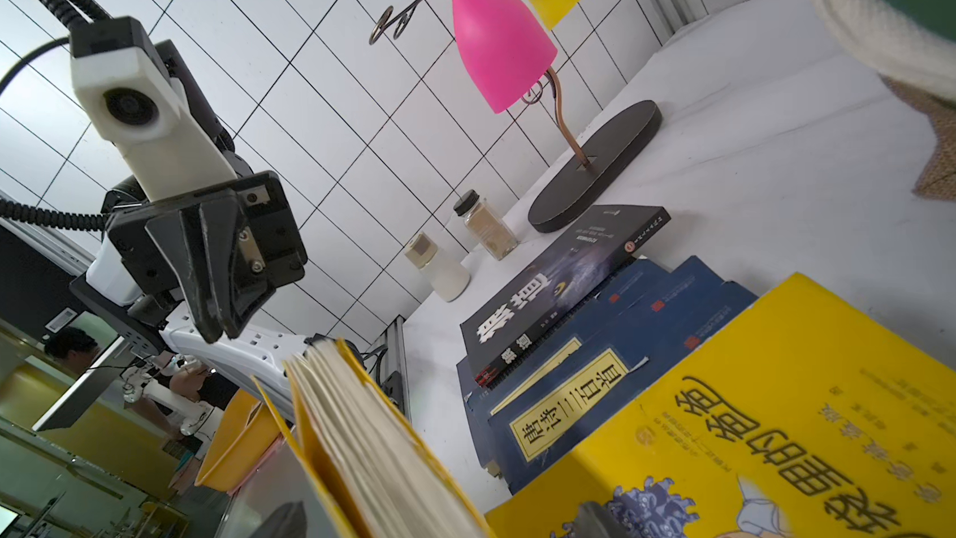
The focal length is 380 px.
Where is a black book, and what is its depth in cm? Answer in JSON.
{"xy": [602, 240], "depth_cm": 35.7}
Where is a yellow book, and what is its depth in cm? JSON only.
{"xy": [794, 471], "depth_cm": 16.0}
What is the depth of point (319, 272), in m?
0.764
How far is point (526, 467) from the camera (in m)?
0.269
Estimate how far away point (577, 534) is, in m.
0.097
